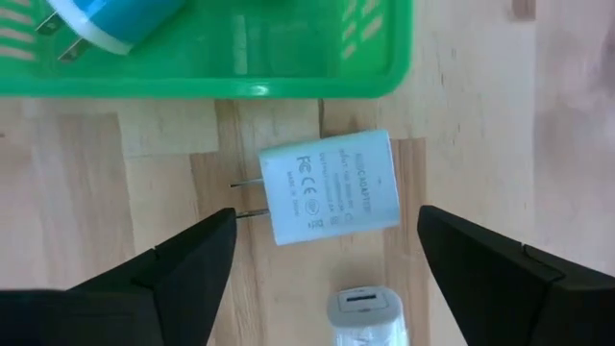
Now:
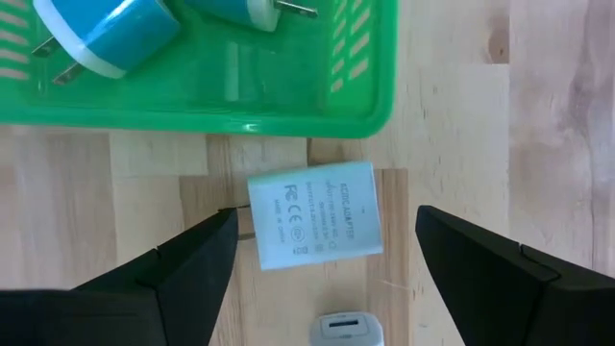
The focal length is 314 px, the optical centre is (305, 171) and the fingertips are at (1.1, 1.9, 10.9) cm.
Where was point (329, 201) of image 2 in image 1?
[344, 171]
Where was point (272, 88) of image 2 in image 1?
[281, 58]
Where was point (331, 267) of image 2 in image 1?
[347, 240]
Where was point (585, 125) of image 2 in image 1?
out of view
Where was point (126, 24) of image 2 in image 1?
out of view
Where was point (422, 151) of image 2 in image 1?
[440, 118]
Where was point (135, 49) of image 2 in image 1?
[139, 21]
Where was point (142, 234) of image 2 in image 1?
[158, 217]
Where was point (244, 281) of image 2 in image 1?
[259, 257]
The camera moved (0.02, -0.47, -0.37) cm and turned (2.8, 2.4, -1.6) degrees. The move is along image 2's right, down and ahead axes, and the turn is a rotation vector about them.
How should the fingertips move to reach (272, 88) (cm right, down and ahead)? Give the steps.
Match in image 1: (281, 58)
Lens distortion: small
Corrected for the turn = (281, 58) rotated by (-2.8, -2.4, 1.6) degrees = (271, 74)
Shift in y = 74 - 88 = -14 px
Pixels from centre = 74 - 171 = -97 px
Depth = (focal length × move down - pixels from centre × move ahead) / shift = (314 × (-0.47) - (-97) × (-0.37)) / (-14) = (-147.58 - 35.89) / (-14) = -183.47 / (-14) = 13.1 cm
Right of the camera = (x - centre x) × depth / focal length = (272 - 305) × 13.1 / 314 = -1.4 cm
Down from the camera = (y - centre y) × depth / focal length = (88 - 171) × 13.1 / 314 = -3.5 cm
Offset = (right, down, depth) - fingertips = (-1.4, -3.5, 13.1) - (1.1, 1.9, 10.9) = (-2.5, -5.4, 2.2) cm
Between the fingers? no
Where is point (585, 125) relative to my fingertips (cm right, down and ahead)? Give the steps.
Match in image 1: out of view, so can't triangulate
Estimated depth ≈ 13.3 cm
Right of the camera ≈ 12.1 cm
Down from the camera ≈ -2.0 cm
Offset = (right, down, depth) - fingertips = (12.1, -2.0, 13.3) - (1.1, 1.9, 10.9) = (11.0, -3.9, 2.4) cm
Between the fingers? no
